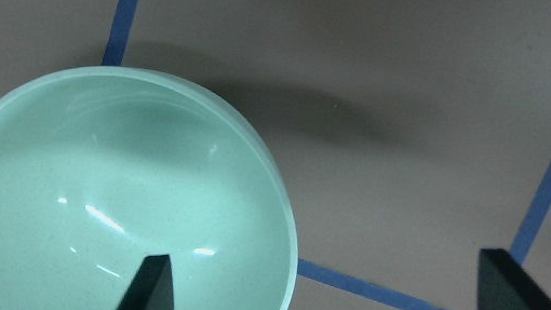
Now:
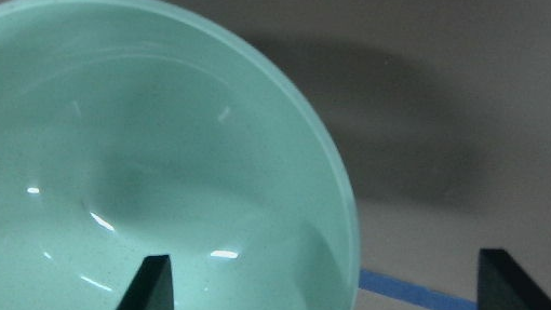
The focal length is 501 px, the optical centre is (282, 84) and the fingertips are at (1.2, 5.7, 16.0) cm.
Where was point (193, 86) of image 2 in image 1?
[185, 122]
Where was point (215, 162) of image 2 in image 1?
[200, 179]
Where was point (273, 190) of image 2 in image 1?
[242, 206]
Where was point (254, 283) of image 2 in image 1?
[225, 275]
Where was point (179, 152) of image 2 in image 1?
[173, 171]
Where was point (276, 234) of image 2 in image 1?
[243, 238]
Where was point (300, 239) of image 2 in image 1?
[258, 243]
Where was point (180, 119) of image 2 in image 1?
[174, 146]
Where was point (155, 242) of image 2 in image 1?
[152, 239]
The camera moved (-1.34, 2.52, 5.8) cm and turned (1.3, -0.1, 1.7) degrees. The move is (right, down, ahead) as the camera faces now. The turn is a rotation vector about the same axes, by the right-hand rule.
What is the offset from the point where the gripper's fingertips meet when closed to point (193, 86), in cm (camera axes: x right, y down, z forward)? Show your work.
Match in image 1: (185, 122)
Lens distortion: small
Without the rotation = (185, 122) rotated by (-1.3, 0.1, -1.7) degrees = (187, 136)
Parallax in y = 136 − 86 = 50 px
Pixels from centre = 136 − 84 = 52 px
Depth = (focal length × move down − pixels from centre × move ahead) ÷ parallax = (501 × 2.52 − 52 × 5.8) ÷ 50 = (1262.52 − 301.6) ÷ 50 = 960.92 ÷ 50 = 19.2 cm
Right of the camera = (x − centre x) × depth ÷ focal length = (193 − 282) × 19.2 ÷ 501 = -3.4 cm
Down from the camera = (y − centre y) × depth ÷ focal length = (86 − 84) × 19.2 ÷ 501 = 0.1 cm
From the fingertips = (right, down, depth) − fingertips = (-3.4, 0.1, 19.2) − (1.2, 5.7, 16.0) = (-4.6, -5.6, 3.2) cm
Would closing now pinch that exact spot? no
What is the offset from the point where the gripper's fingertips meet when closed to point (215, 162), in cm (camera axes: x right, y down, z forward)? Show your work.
Match in image 1: (200, 179)
Lens distortion: small
Without the rotation = (200, 179) rotated by (-1.3, 0.1, -1.7) degrees = (204, 193)
Parallax in y = 193 − 162 = 31 px
Pixels from centre = 193 − 84 = 109 px
Depth = (focal length × move down − pixels from centre × move ahead) ÷ parallax = (501 × 2.52 − 109 × 5.8) ÷ 31 = (1262.52 − 632.2) ÷ 31 = 630.32 ÷ 31 = 20.3 cm
Right of the camera = (x − centre x) × depth ÷ focal length = (215 − 282) × 20.3 ÷ 501 = -2.7 cm
Down from the camera = (y − centre y) × depth ÷ focal length = (162 − 84) × 20.3 ÷ 501 = 3.2 cm
From the fingertips = (right, down, depth) − fingertips = (-2.7, 3.2, 20.3) − (1.2, 5.7, 16.0) = (-3.9, -2.5, 4.3) cm
Would closing now pinch that exact spot? no
